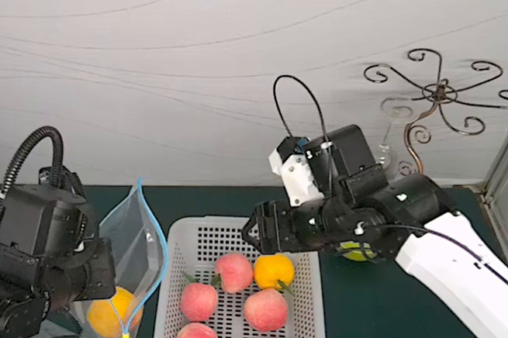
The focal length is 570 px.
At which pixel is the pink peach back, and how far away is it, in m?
(234, 271), 1.016 m
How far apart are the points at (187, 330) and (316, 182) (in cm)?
40.2
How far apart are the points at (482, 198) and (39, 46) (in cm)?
96.8
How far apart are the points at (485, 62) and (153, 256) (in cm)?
67.2
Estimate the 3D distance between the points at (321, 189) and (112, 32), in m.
0.564
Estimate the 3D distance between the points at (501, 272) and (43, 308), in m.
0.408
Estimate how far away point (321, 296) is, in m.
0.936
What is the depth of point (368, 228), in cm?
56.1
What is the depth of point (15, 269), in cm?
49.0
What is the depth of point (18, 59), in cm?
103.2
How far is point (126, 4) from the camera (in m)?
0.950
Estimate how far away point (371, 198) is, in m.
0.561
